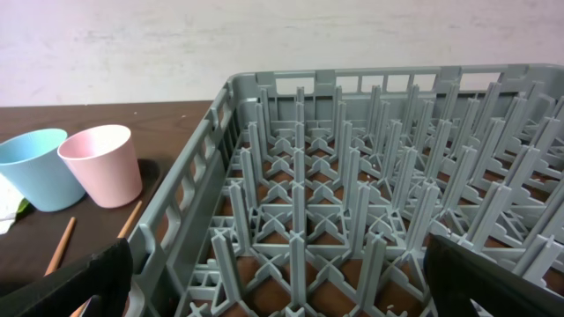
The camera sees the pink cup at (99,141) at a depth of 35 cm.
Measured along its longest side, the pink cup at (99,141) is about 10 cm.
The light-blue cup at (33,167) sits 31 cm from the camera.
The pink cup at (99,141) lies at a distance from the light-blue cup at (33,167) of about 7 cm.
